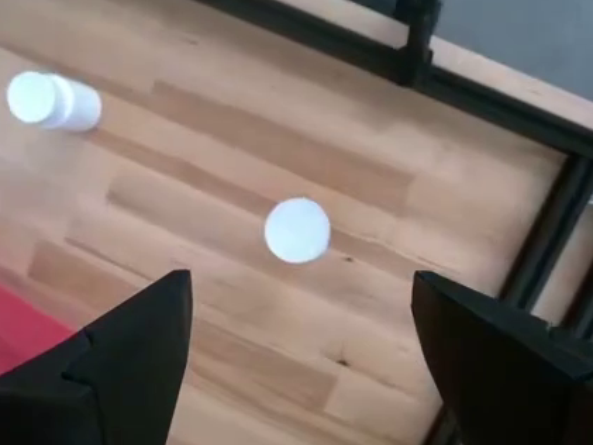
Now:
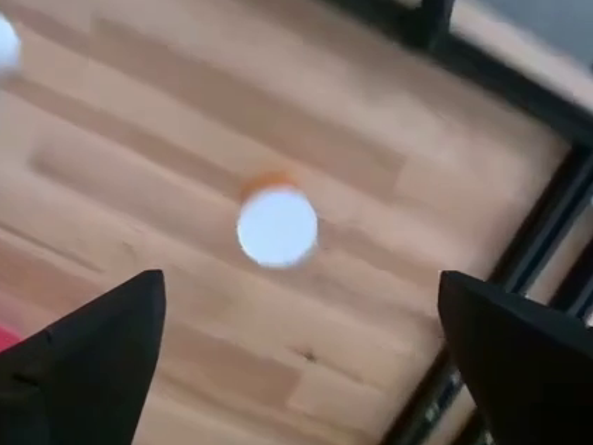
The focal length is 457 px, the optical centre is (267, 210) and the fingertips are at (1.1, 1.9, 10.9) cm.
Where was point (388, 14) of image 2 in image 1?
[381, 60]
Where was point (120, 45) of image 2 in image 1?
[173, 101]
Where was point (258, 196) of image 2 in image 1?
[279, 206]
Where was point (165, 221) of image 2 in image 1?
[210, 239]
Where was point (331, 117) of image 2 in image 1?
[344, 147]
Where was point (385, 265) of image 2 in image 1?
[403, 273]
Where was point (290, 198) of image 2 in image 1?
[307, 209]
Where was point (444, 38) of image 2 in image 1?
[428, 74]
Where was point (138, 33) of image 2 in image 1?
[186, 90]
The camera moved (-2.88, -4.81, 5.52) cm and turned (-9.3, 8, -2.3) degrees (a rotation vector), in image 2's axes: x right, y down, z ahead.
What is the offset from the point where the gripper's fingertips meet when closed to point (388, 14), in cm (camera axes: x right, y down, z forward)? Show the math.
Match in image 1: (381, 60)
Lens distortion: small
With the camera's turn undone = (381, 60) rotated by (9.3, -8, 2.3) degrees = (328, -19)
Disparity in x = 328 - 388 = -60 px
Pixels from centre = 328 - 267 = 61 px
Depth = (focal length * move right - pixels from centre * move ahead) / disparity = (457 * (-2.88) - 61 * 5.52) / (-60) = (-1316.16 - 336.72) / (-60) = -1652.88 / (-60) = 27.5 cm
Right of the camera = (x - centre x) * depth / focal length = (388 - 267) * 27.5 / 457 = 7.3 cm
Down from the camera = (y - centre y) * depth / focal length = (14 - 210) * 27.5 / 457 = -11.8 cm
From the fingertips = (right, down, depth) - fingertips = (7.3, -11.8, 27.5) - (1.1, 1.9, 10.9) = (6.2, -13.7, 16.6) cm
Between the fingers? no
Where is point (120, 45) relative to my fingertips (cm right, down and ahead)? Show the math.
Match in image 1: (173, 101)
Lens distortion: small
With the camera's turn undone = (173, 101) rotated by (9.3, -8, 2.3) degrees = (103, 7)
Disparity in y = 7 - 45 = -38 px
Pixels from centre = 7 - 210 = -203 px
Depth = (focal length * move down - pixels from centre * move ahead) / disparity = (457 * (-4.81) - (-203) * 5.52) / (-38) = (-2198.17 - (-1120.56)) / (-38) = -1077.61 / (-38) = 28.4 cm
Right of the camera = (x - centre x) * depth / focal length = (120 - 267) * 28.4 / 457 = -9.1 cm
Down from the camera = (y - centre y) * depth / focal length = (45 - 210) * 28.4 / 457 = -10.3 cm
From the fingertips = (right, down, depth) - fingertips = (-9.1, -10.3, 28.4) - (1.1, 1.9, 10.9) = (-10.2, -12.2, 17.5) cm
Between the fingers? no
